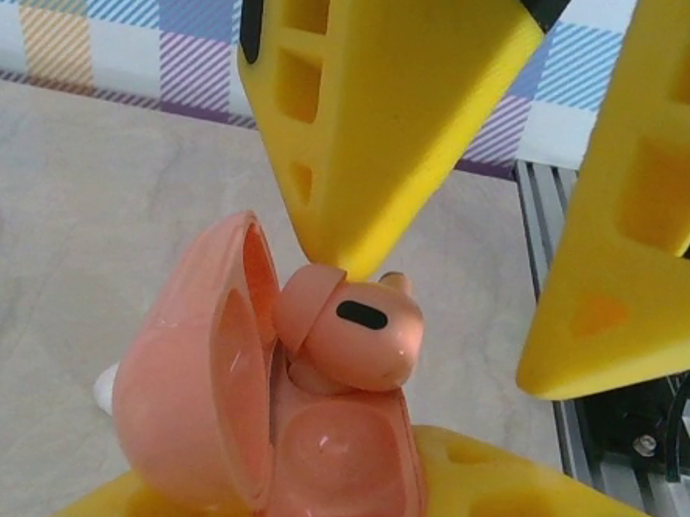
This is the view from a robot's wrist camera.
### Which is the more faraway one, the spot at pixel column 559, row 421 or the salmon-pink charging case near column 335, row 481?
The spot at pixel column 559, row 421

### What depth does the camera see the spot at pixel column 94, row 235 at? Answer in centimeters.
49.7 centimeters

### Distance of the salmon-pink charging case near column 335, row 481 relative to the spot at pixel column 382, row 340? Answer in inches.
0.7 inches

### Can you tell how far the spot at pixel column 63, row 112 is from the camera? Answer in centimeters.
65.9 centimeters

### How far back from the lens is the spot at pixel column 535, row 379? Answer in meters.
0.071 meters

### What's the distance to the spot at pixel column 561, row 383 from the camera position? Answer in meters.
0.069 meters

